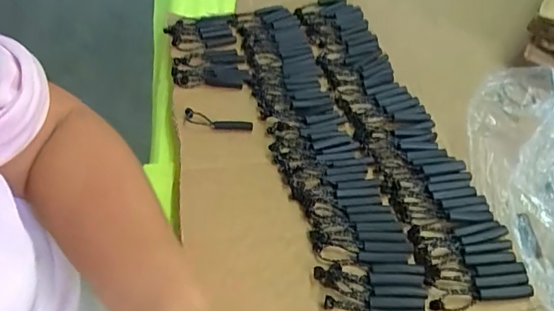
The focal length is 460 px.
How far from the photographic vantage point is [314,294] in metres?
0.328

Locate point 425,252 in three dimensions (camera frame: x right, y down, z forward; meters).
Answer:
(0.112, 0.073, 0.345)

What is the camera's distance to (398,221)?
36.6 centimetres

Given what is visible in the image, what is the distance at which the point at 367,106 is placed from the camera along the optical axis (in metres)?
0.460

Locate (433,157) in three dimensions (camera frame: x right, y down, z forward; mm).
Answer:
(139, 2, 407)

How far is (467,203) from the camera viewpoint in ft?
1.225

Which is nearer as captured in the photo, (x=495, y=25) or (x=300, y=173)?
(x=300, y=173)

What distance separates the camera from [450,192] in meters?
0.383

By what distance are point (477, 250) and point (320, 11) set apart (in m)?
0.343

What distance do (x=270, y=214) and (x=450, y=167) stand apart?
0.160 metres

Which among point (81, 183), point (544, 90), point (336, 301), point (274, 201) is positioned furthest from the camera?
point (544, 90)

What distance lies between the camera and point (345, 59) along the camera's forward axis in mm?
506

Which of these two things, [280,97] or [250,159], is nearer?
[250,159]

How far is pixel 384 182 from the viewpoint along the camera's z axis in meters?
0.396

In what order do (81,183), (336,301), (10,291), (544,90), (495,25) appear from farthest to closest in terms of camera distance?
(495,25) → (544,90) → (336,301) → (81,183) → (10,291)

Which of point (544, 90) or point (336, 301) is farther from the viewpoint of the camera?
point (544, 90)

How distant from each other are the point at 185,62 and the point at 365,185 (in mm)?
244

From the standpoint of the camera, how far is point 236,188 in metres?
0.397

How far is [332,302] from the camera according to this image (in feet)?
1.045

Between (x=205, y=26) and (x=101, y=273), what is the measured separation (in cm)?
35.6

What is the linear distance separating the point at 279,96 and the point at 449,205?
7.72 inches

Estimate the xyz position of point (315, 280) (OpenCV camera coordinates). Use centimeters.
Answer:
(2.8, 9.2, 33.5)

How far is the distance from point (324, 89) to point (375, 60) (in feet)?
0.229
